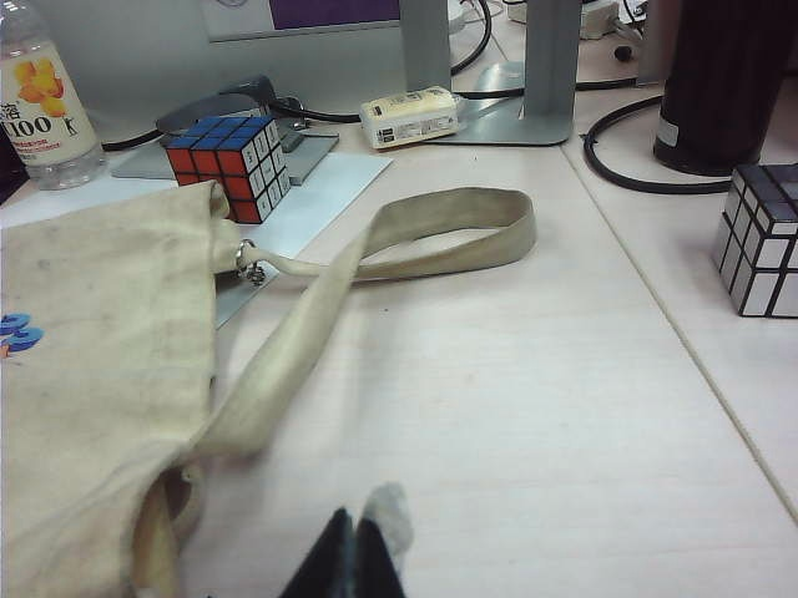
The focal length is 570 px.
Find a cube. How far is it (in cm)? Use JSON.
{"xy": [231, 150], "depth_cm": 37.8}
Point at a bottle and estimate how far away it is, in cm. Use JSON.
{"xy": [48, 127], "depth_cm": 46.1}
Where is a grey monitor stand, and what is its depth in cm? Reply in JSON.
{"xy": [536, 118], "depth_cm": 50.5}
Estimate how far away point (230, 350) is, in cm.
30.3
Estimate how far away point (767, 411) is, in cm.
24.0
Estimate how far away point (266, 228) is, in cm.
40.4
